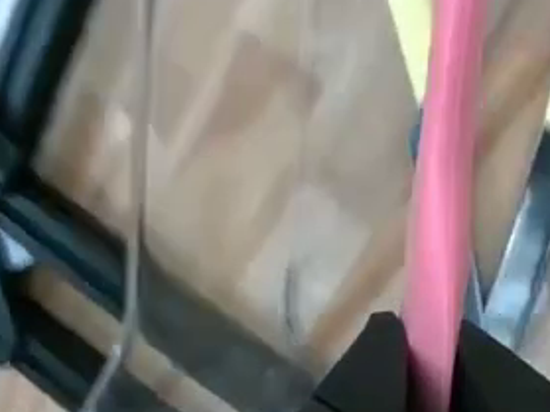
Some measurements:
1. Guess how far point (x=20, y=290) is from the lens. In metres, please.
0.282 metres
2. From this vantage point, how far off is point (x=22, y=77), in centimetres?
26.2 centimetres
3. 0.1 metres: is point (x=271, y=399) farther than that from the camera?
yes
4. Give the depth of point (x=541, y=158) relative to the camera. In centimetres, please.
19.3 centimetres
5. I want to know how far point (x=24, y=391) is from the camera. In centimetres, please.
29.5 centimetres
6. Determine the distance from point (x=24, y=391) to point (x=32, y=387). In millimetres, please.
7 millimetres
